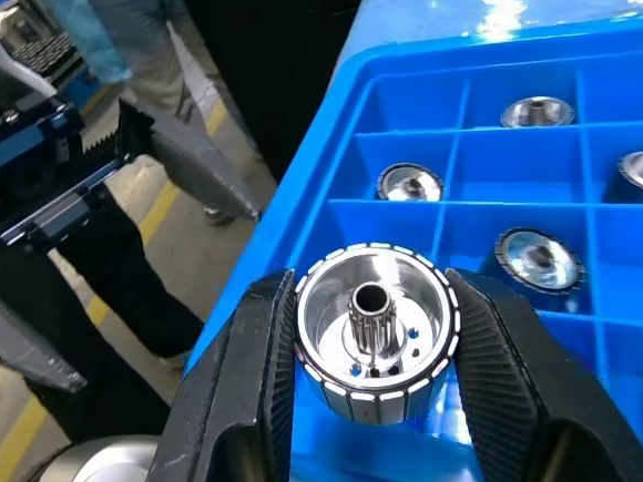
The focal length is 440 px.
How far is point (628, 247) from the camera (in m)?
0.166
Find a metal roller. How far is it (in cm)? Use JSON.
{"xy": [378, 320], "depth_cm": 8.4}
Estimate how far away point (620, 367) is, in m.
0.145
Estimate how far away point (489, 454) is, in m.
0.073
